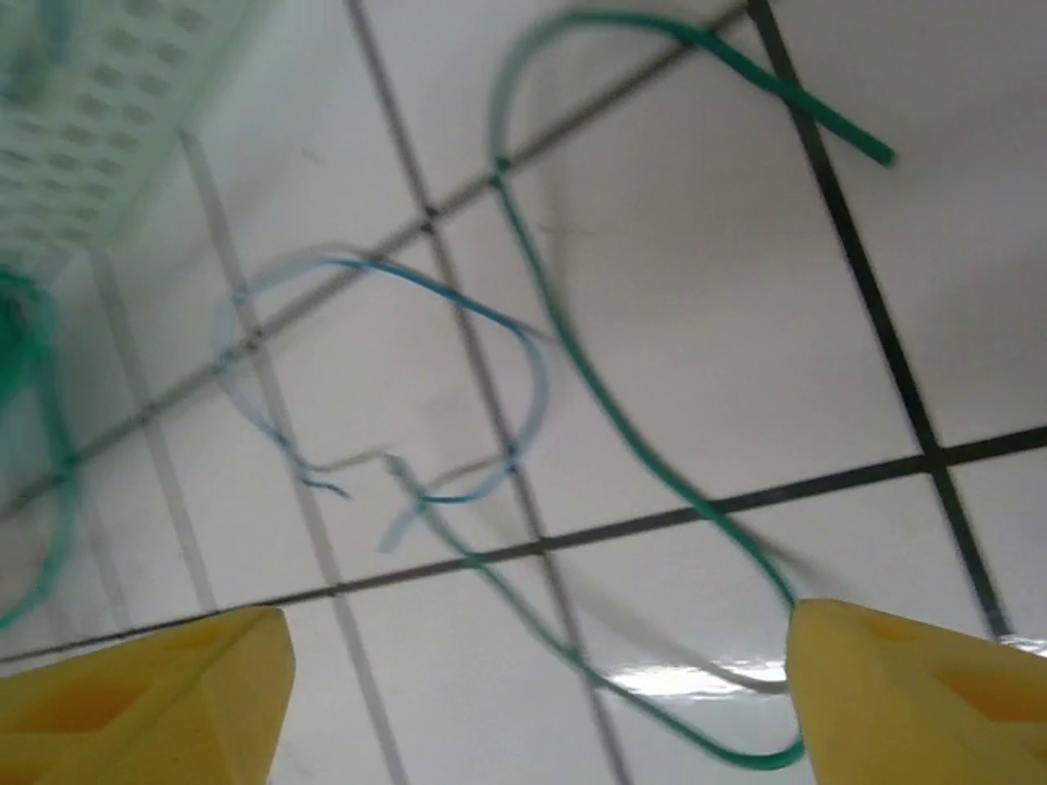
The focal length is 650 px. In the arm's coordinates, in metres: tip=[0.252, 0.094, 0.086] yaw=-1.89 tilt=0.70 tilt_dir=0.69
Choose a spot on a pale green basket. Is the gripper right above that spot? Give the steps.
Pale green basket: at (82, 154)
Spot straight below the gripper: (716, 512)
Offset right in the image: about -0.216 m
Offset up in the image: about 0.110 m
Image right, in the arm's axes = (cos(yaw), sin(yaw)) = (cos(-1.89), sin(-1.89)) = (-0.314, -0.949)
Image up, in the arm's axes = (-sin(yaw), cos(yaw)) = (0.949, -0.314)
Move = offset right * image right + offset up * image up = -0.216 * (-0.314, -0.949) + 0.110 * (0.949, -0.314) = (0.172, 0.170) m
Target = tip + move = (0.252, 0.094) + (0.172, 0.170) = (0.424, 0.264) m
Length of the move = sqrt(0.172^2 + 0.170^2) = 0.242 m
Lined up (within 0.02 m)? 0.242 >= 0.02, so no
